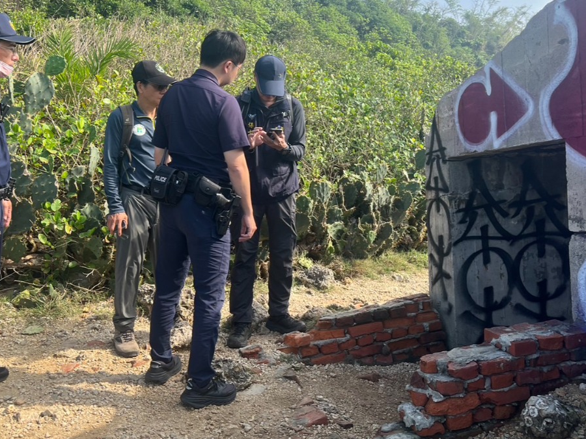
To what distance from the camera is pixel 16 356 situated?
3779mm

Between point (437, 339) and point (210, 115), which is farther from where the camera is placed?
point (437, 339)

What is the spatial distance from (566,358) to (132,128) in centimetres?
275

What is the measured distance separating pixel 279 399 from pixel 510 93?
2.17 m

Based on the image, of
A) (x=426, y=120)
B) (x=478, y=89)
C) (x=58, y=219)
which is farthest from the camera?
(x=426, y=120)

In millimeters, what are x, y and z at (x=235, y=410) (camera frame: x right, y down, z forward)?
(-297, 988, 3114)

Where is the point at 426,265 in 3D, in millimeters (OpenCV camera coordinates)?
(1432, 494, 6402)

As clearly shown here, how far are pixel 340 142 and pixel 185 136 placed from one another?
15.1 ft

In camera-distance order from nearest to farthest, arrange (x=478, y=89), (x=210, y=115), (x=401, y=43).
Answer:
(x=210, y=115), (x=478, y=89), (x=401, y=43)

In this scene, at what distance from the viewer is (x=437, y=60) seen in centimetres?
1631

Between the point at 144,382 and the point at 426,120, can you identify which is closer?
the point at 144,382

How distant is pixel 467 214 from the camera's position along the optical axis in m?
4.01

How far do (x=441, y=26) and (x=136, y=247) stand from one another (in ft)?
85.6

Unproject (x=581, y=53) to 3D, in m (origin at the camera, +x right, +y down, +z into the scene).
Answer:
(1.45, -0.83, 2.97)

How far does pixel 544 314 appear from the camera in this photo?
4.02m

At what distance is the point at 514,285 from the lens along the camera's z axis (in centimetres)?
402

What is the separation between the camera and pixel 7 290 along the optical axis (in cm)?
467

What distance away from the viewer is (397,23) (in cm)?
2340

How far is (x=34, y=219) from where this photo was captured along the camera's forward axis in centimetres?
443

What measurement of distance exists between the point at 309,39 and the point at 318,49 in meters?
1.49

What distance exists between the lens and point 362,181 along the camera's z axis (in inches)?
250

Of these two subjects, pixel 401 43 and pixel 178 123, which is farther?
pixel 401 43

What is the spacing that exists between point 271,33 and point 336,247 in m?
12.0
